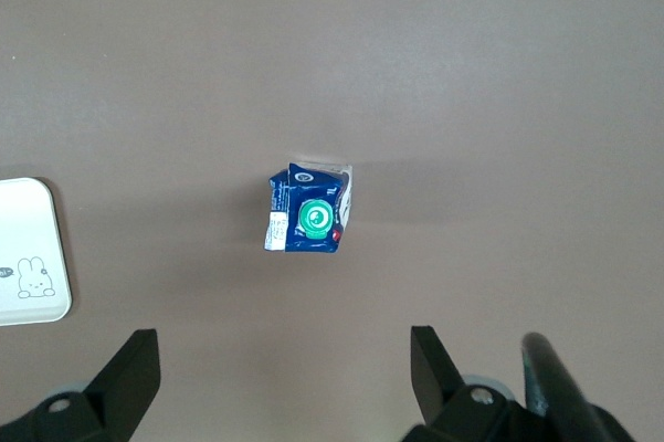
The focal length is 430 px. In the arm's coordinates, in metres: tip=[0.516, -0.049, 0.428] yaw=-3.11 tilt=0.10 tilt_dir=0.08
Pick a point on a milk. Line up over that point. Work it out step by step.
Milk: pixel (311, 218)
Spot straight below the gripper: (325, 211)
Error right in the picture ≈ -0.013 m
Error up in the picture ≈ -0.006 m
Picture right, in the arm's axes = (cos(yaw), sin(yaw)) = (cos(-3.11), sin(-3.11)) = (-1.000, -0.032)
Picture up, in the arm's axes = (-sin(yaw), cos(yaw)) = (0.032, -1.000)
Move = error right × picture right + error up × picture up = -0.013 × (-1.000, -0.032) + (-0.006) × (0.032, -1.000) = (0.013, 0.006) m
Goal = tip + move = (0.516, -0.049) + (0.013, 0.006) = (0.529, -0.043) m
Length of the move = √(0.013² + 0.006²) = 0.014 m
Lined up to begin with (within 0.02 m)? 0.014 < 0.02, so yes
